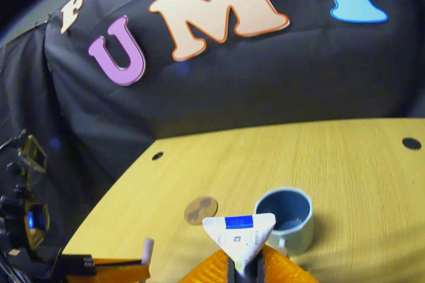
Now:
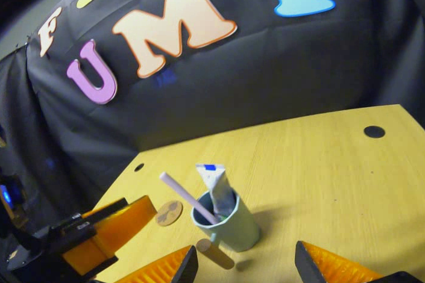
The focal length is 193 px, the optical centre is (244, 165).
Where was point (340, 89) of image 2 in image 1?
[379, 97]
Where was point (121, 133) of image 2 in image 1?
[140, 118]
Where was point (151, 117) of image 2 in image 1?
[180, 104]
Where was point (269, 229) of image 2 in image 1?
[322, 233]
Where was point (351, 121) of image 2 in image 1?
[390, 131]
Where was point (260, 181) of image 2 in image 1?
[306, 183]
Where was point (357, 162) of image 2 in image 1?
[398, 171]
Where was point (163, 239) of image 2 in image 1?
[194, 240]
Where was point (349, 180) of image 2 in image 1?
[394, 188]
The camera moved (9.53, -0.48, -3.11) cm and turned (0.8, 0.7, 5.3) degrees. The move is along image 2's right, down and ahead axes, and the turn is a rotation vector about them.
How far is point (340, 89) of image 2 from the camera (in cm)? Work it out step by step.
Match in image 1: (379, 97)
Lens distortion: too large to triangulate
Depth ~ 48.6 cm
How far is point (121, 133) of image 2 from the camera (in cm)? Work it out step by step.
Match in image 1: (140, 118)
Lens distortion: too large to triangulate
Depth ~ 70.7 cm
